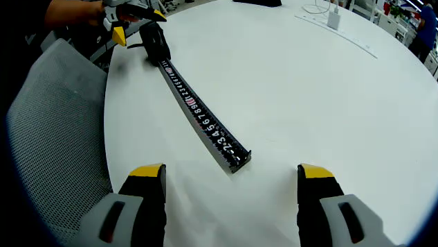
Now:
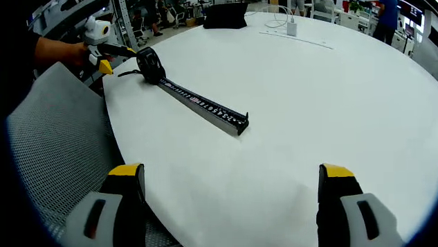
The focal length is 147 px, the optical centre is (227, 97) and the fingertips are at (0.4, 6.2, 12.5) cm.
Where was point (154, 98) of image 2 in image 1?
[152, 84]
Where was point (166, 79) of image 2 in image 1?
[169, 61]
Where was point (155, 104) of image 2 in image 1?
[149, 93]
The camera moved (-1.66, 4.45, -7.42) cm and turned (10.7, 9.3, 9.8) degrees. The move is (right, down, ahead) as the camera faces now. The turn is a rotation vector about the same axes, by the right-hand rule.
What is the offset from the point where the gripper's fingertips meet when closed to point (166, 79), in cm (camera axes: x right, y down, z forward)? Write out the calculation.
Same point in image 1: (169, 61)
Lens distortion: small
With the camera's turn undone = (169, 61) rotated by (-10.7, -9.3, -9.8) degrees = (138, 100)
Shift in x = 138 - 166 = -28 px
Pixels from centre = 138 - 227 = -89 px
Depth = (focal length × move right - pixels from centre × move ahead) / shift = (147 × (-1.66) - (-89) × (-7.42)) / (-28) = (-244.02 - 660.38) / (-28) = -904.4 / (-28) = 32.3 cm
Right of the camera ≈ -14.2 cm
Down from the camera ≈ -4.3 cm
From the fingertips = (right, down, depth) - fingertips = (-14.2, -4.3, 32.3) - (0.4, 6.2, 12.5) = (-14.6, -10.5, 19.8) cm
Is that point where the fingertips would close? no
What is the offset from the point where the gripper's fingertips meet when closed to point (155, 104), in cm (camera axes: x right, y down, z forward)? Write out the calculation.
Same point in image 1: (149, 93)
Lens distortion: small
With the camera's turn undone = (149, 93) rotated by (-10.7, -9.3, -9.8) degrees = (116, 139)
Shift in x = 116 - 155 = -39 px
Pixels from centre = 116 - 227 = -111 px
Depth = (focal length × move right - pixels from centre × move ahead) / shift = (147 × (-1.66) - (-111) × (-7.42)) / (-39) = (-244.02 - 823.62) / (-39) = -1067.64 / (-39) = 27.4 cm
Right of the camera ≈ -14.6 cm
Down from the camera ≈ 1.4 cm
From the fingertips = (right, down, depth) - fingertips = (-14.6, 1.4, 27.4) - (0.4, 6.2, 12.5) = (-15.0, -4.8, 14.9) cm
Is that point where the fingertips would close? no
